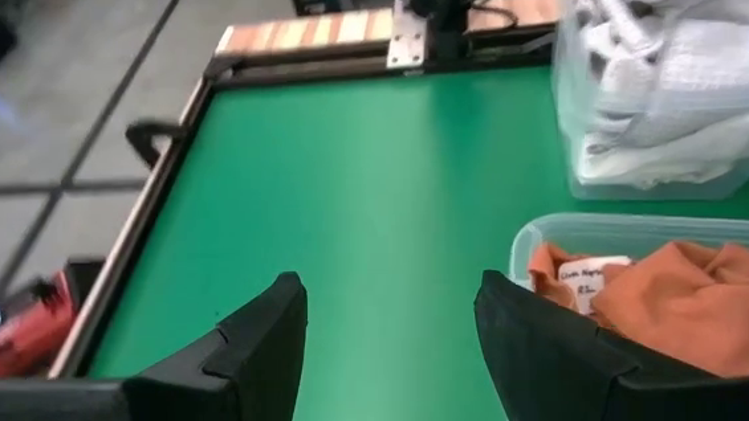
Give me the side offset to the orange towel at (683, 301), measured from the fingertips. 166 mm right
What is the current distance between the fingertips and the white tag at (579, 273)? 202 mm
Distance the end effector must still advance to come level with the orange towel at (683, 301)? 100 mm
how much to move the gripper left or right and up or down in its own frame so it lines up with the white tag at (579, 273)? 131 mm right, 65 mm down
